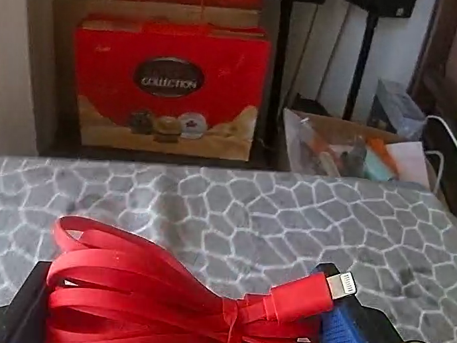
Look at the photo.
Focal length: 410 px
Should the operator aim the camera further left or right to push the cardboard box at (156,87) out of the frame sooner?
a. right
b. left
a
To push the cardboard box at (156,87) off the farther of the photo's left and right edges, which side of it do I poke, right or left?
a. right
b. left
b
